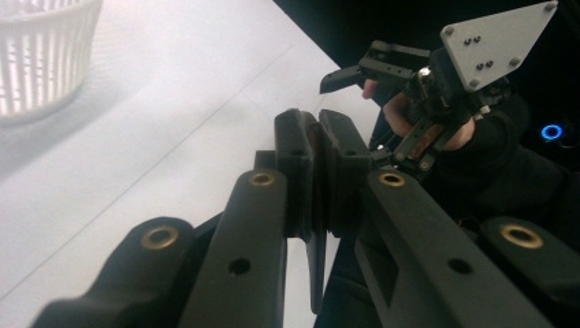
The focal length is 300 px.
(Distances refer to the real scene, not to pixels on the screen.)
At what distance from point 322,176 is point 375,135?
44.5 cm

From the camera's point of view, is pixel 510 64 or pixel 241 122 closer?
pixel 510 64

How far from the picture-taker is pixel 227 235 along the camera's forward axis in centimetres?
6.3

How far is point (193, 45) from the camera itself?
1.139 ft

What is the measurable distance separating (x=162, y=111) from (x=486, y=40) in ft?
0.918

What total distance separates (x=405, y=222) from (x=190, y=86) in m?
0.299

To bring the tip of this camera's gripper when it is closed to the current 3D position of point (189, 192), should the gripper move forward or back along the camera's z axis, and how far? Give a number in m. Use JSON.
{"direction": "forward", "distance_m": 0.152}

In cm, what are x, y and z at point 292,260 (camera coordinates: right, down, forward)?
(0.2, 9.4, 29.1)

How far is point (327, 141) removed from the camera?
10.0 cm

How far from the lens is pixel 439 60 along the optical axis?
26.2cm

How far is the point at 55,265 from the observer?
183 mm

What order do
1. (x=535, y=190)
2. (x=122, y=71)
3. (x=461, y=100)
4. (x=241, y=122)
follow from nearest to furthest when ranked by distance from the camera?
(x=461, y=100) → (x=122, y=71) → (x=241, y=122) → (x=535, y=190)

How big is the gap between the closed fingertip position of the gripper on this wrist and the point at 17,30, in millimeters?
160

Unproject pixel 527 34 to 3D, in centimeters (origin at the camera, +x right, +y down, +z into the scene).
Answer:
(17.3, -9.5, 21.5)

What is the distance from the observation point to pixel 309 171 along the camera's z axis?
9.0 cm

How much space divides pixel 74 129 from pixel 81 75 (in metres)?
0.042

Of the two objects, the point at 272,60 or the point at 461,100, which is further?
the point at 272,60

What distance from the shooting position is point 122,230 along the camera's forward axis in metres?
0.215

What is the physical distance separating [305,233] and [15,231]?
19.3cm

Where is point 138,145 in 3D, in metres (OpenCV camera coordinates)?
(-0.129, -0.016, 0.252)

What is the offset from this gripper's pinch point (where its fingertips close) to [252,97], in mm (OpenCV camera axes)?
(-51, -78, 259)

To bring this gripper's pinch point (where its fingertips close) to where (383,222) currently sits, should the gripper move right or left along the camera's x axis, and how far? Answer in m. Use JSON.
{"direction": "right", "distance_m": 0.017}

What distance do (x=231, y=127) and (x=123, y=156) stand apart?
0.380 ft

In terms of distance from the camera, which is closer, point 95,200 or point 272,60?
point 95,200

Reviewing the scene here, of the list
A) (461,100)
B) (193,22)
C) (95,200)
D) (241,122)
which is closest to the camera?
(95,200)

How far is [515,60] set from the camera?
220mm

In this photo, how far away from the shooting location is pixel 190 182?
26.5 centimetres
